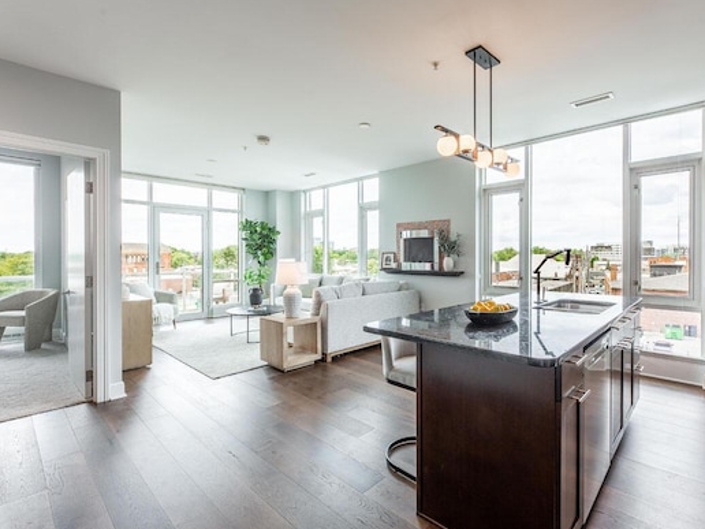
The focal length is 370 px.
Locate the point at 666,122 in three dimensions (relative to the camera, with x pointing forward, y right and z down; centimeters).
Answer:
(366, 329, -149)

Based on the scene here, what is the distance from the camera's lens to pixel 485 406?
1.55m

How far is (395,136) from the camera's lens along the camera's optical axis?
4615mm

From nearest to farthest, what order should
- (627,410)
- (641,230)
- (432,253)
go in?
(627,410), (641,230), (432,253)

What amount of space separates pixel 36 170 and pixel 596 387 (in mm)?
7413

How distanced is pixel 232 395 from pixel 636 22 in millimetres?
4140

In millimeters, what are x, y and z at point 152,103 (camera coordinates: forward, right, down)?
(3771, -1912, -1557)

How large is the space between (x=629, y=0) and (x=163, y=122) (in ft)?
14.2

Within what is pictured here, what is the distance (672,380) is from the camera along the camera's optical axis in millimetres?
3564

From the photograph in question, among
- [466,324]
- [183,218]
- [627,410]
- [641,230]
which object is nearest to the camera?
[466,324]

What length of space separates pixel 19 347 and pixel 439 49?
20.6ft

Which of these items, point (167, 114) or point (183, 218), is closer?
point (167, 114)

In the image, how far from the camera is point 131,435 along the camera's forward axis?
279cm

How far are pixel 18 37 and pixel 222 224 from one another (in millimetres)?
5566

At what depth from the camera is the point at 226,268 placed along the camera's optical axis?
822 centimetres

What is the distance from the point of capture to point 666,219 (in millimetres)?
3685

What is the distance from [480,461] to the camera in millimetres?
1575

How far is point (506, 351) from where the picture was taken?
137 centimetres

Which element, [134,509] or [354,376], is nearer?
[134,509]

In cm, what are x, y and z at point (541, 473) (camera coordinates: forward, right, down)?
(138, 73, 80)

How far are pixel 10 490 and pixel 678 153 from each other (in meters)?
5.89

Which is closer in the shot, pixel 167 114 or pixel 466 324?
pixel 466 324

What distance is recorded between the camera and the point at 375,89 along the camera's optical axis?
3332 mm
